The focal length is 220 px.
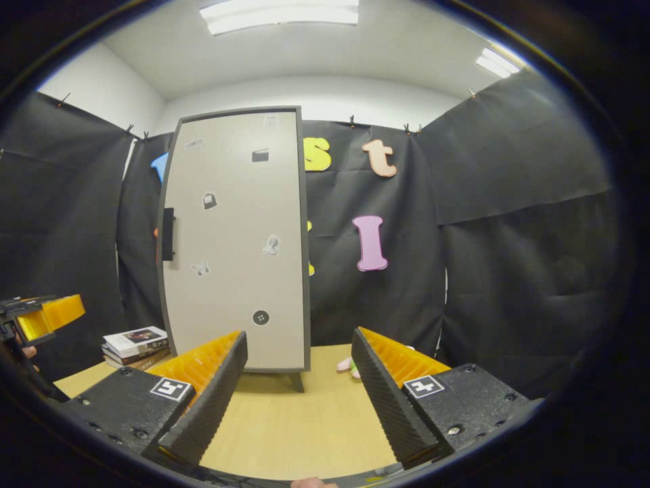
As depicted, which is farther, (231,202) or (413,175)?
(413,175)

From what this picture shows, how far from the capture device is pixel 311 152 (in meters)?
1.164

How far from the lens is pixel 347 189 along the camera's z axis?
1.135 meters

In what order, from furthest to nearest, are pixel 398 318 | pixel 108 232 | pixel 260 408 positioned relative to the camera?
1. pixel 398 318
2. pixel 108 232
3. pixel 260 408

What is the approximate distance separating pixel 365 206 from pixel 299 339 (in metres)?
0.870

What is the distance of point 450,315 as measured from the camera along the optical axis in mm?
959

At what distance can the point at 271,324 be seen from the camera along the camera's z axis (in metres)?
0.442

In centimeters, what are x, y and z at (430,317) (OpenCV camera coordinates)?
(60.7, 45.3, 106.2)

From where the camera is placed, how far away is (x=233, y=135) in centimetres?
47.3

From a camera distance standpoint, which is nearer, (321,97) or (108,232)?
(108,232)

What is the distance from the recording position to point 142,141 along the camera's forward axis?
86.2 cm

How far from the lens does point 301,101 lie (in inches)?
48.11

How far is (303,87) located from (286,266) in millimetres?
1593

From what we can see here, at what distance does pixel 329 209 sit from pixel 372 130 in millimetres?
663

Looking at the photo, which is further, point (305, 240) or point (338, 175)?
point (338, 175)

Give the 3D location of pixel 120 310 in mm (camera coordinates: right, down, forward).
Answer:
(-1010, 379, 684)

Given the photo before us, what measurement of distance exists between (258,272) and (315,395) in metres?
0.427

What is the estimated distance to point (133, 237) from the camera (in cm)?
83.4

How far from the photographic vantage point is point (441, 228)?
105.7cm

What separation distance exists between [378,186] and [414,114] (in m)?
0.802

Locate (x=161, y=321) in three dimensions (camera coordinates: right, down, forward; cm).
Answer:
(-83.1, 46.1, 83.0)

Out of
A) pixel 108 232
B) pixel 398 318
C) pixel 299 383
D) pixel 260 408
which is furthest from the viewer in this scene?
pixel 398 318

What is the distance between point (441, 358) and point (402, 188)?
111.4cm
